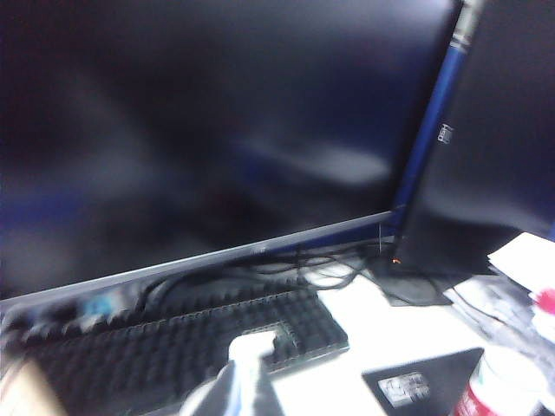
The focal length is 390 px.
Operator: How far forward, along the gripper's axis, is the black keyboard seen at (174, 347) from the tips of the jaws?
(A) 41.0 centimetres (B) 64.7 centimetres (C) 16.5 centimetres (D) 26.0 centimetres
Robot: D
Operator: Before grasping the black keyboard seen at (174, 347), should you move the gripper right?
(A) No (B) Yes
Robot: A
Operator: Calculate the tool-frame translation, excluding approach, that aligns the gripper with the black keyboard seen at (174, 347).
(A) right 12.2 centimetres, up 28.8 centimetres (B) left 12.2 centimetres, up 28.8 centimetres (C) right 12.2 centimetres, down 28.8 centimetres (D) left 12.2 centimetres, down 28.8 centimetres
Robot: D
